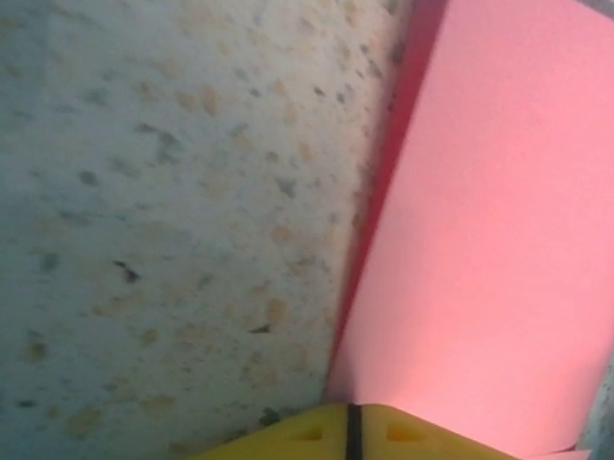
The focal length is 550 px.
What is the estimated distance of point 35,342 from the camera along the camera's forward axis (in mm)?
62

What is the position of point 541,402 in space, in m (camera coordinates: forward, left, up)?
(0.130, -0.057, -0.042)

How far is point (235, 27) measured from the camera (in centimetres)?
6.5

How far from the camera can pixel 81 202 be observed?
0.199 feet

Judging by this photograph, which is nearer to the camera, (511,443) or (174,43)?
(174,43)

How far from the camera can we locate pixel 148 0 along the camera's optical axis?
5.9cm

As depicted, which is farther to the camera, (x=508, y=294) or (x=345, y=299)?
(x=508, y=294)

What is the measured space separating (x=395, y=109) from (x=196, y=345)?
4.4cm

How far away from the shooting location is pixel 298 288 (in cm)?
8.1

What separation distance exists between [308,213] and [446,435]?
36mm

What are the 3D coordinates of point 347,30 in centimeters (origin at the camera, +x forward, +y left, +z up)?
(7.3, -0.6, 2.7)

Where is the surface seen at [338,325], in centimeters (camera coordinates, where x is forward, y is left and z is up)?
(8.7, -0.5, -1.5)

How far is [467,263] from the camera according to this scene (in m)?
0.099

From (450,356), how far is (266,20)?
0.231 ft

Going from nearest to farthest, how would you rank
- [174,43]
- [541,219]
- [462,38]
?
[174,43]
[462,38]
[541,219]

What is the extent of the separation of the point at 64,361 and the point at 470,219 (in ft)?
0.221

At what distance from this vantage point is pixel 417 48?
0.080 meters

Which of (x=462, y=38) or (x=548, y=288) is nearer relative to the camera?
(x=462, y=38)

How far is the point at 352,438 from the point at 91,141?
5.0 centimetres

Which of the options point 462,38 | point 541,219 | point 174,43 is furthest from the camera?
point 541,219

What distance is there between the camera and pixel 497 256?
0.340 feet

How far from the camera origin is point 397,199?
0.086 metres

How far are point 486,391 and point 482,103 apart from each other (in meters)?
0.062
